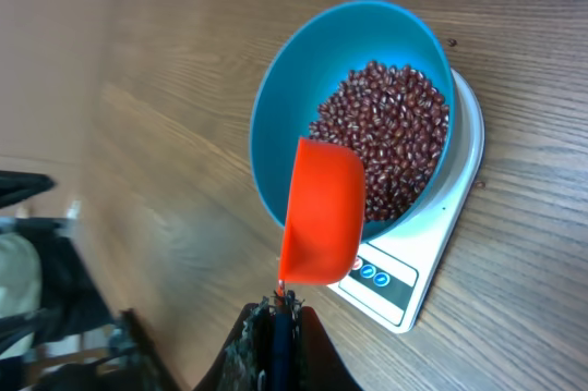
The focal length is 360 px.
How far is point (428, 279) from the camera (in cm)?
27.4
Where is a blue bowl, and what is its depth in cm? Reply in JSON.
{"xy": [362, 32], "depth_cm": 25.9}
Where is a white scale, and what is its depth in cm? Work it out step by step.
Location: (384, 286)
Edge pixels: (366, 314), (481, 113)
Apparent size = sqrt((481 - 366)^2 + (314 - 113)^2) = 232 px
Actual size: about 18.7 cm
Depth = focal length * actual size / apparent size = 360 * 18.7 / 232 = 29.0 cm
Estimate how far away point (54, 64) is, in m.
0.754
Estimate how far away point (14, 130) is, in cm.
75.0
